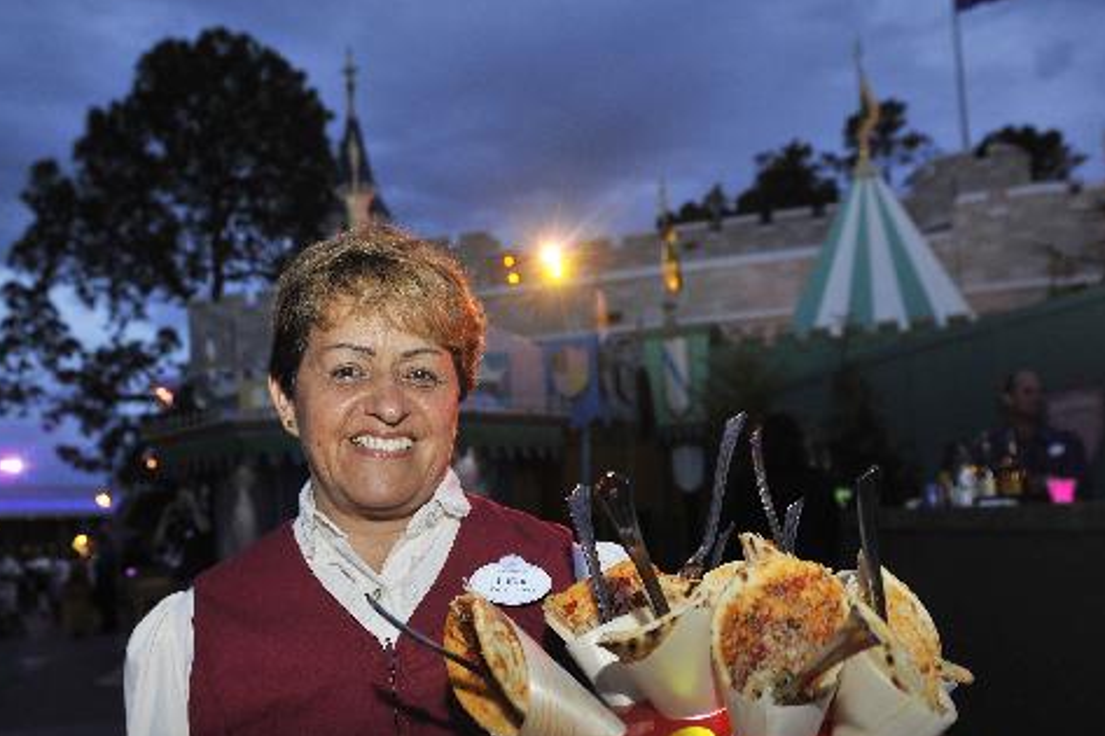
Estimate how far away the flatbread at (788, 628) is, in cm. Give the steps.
Opposite edges: (801, 558), (745, 696)
True size ≈ 12.7 cm
Size in the image = √((801 − 745)² + (696 − 558)²) = 149 px
Focal length ≈ 1000 px
Distance = focal length × true size / size in the image = 1000 × 12.7 / 149 = 85.2 cm
